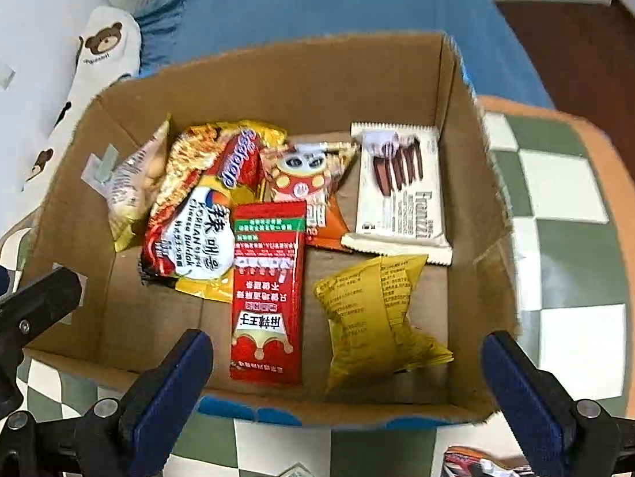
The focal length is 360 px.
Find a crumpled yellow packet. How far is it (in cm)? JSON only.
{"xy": [376, 310], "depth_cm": 22.8}
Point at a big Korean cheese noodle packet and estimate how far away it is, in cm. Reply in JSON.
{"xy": [201, 212], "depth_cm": 28.3}
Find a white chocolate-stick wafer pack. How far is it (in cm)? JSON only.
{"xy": [396, 189], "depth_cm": 27.7}
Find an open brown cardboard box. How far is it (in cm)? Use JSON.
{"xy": [468, 189], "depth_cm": 22.7}
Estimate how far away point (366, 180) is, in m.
0.281
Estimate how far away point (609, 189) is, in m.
0.284
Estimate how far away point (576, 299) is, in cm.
24.5
